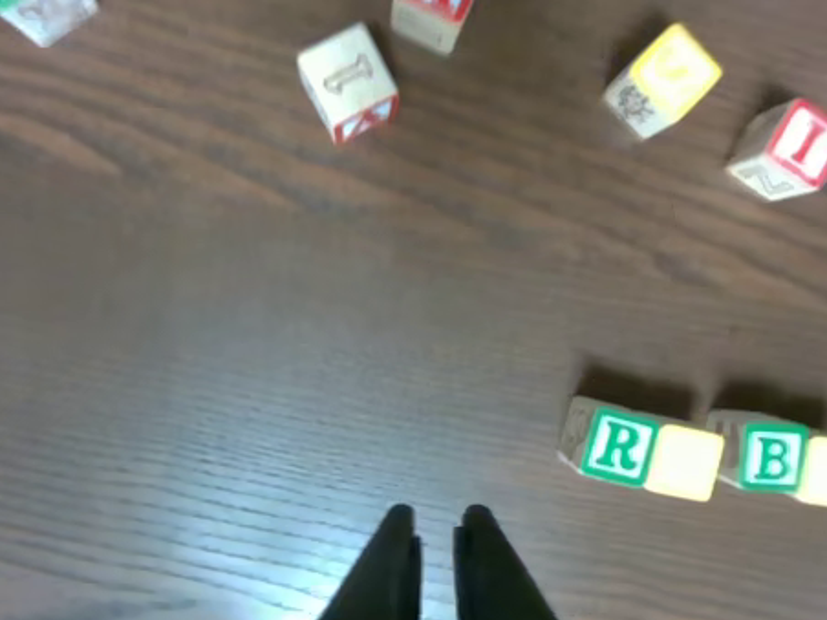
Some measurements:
1. For a vector drawn from the block located at <348, 83> to the yellow-faced wooden cube located at <687, 454> in image coordinates, does its horizontal component point right or left?
right
2. To push the yellow-faced wooden cube located at <687, 454> away from the block located at <348, 83>, which side of the yellow-faced wooden cube located at <687, 454> does my hand go on, left or right, from the camera's view?
left
